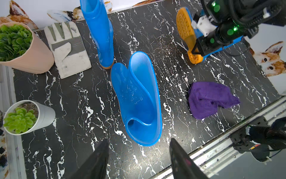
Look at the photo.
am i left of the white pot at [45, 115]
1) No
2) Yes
1) No

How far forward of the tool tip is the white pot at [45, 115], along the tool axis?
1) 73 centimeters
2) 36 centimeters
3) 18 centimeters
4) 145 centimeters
3) 18 centimeters

